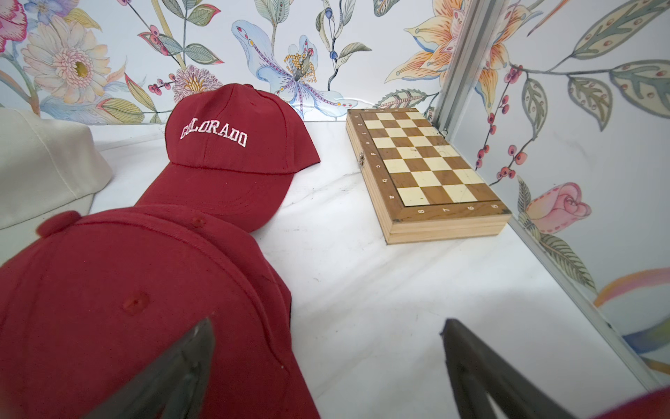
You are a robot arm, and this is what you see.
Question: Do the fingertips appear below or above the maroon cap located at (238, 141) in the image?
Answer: Below

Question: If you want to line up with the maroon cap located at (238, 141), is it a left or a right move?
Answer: Left

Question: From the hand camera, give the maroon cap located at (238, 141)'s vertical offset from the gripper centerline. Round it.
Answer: Up: 3cm

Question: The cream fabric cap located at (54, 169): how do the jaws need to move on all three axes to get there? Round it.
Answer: Left: 27cm, up: 1cm and forward: 16cm

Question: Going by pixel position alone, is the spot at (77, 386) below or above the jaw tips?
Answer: Below

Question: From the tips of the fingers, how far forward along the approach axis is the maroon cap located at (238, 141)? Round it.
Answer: 19cm

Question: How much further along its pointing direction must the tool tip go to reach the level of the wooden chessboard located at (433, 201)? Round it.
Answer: 15cm

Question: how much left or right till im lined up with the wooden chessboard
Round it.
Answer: Right: 11cm

